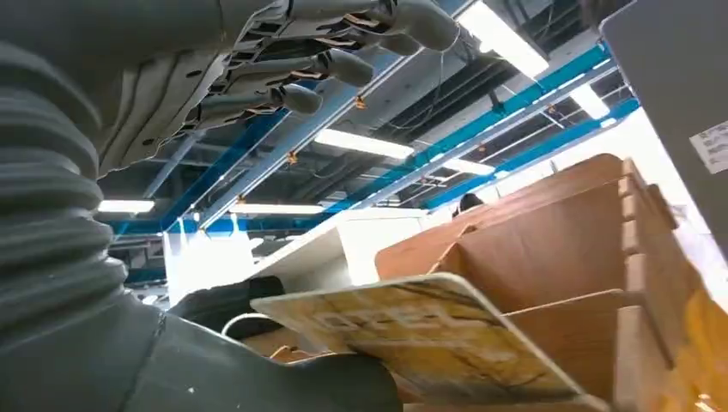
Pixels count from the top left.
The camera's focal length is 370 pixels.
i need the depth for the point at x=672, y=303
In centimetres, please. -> 12 cm
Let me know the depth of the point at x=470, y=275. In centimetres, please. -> 23 cm
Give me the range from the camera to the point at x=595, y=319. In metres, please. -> 0.11 m
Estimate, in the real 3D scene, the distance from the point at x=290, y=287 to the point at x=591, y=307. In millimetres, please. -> 801 mm
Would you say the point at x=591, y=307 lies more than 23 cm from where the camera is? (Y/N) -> N
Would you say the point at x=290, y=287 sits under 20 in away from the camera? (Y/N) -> N
